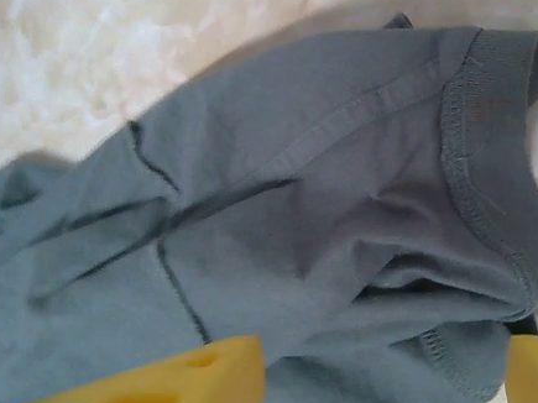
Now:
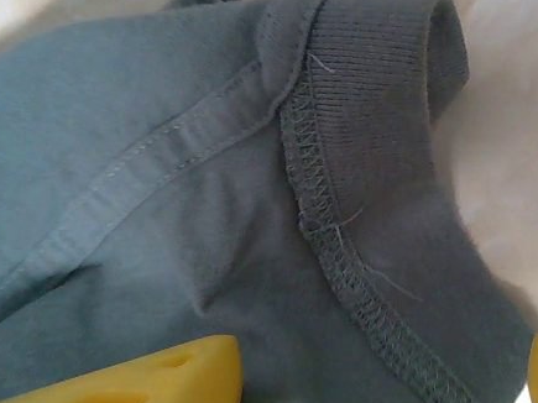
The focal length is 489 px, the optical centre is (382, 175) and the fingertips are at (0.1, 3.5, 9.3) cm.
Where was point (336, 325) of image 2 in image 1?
[453, 218]
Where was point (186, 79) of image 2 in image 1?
[394, 65]
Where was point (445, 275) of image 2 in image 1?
[522, 205]
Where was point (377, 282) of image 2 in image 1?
[481, 200]
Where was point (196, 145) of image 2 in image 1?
[390, 103]
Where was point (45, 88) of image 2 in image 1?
[298, 67]
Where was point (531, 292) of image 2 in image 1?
out of view
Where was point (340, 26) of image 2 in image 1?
[487, 45]
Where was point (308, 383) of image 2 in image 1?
[433, 244]
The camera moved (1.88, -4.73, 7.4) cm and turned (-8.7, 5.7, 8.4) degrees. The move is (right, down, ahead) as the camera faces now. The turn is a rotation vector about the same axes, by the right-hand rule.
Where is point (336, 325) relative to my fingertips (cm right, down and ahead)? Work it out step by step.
Same point in image 1: (453, 218)
Lens distortion: small
With the camera's turn undone = (453, 218) rotated by (8.7, -5.7, -8.4) degrees = (404, 137)
Disparity in y = 137 - 325 = -188 px
Pixels from centre = 137 - 175 = -38 px
Depth = (focal length × move down - pixels from centre × move ahead) / disparity = (489 × (-4.73) - (-38) × 7.4) / (-188) = (-2312.97 - (-281.2)) / (-188) = -2031.77 / (-188) = 10.8 cm
Right of the camera = (x - centre x) × depth / focal length = (336 - 382) × 10.8 / 489 = -1.0 cm
Down from the camera = (y - centre y) × depth / focal length = (325 - 175) × 10.8 / 489 = 3.3 cm
Offset = (right, down, depth) - fingertips = (-1.0, 3.3, 10.8) - (0.1, 3.5, 9.3) = (-1.1, -0.2, 1.5) cm
Would the fingertips close on that exact spot? maybe
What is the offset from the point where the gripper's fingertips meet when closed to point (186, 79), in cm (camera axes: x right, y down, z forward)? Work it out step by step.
Same point in image 1: (394, 65)
Lens distortion: small
With the camera's turn undone = (394, 65) rotated by (8.7, -5.7, -8.4) degrees = (322, -14)
Disparity in x = 322 - 186 = 136 px
Pixels from centre = 322 - 382 = -60 px
Depth = (focal length × move right - pixels from centre × move ahead) / disparity = (489 × 1.88 - (-60) × 7.4) / 136 = (919.32 - (-444)) / 136 = 1363.32 / 136 = 10.0 cm
Right of the camera = (x - centre x) × depth / focal length = (186 - 382) × 10.0 / 489 = -4.0 cm
Down from the camera = (y - centre y) × depth / focal length = (79 - 175) × 10.0 / 489 = -2.0 cm
Offset = (right, down, depth) - fingertips = (-4.0, -2.0, 10.0) - (0.1, 3.5, 9.3) = (-4.1, -5.5, 0.7) cm
Would the fingertips close on that exact spot? no
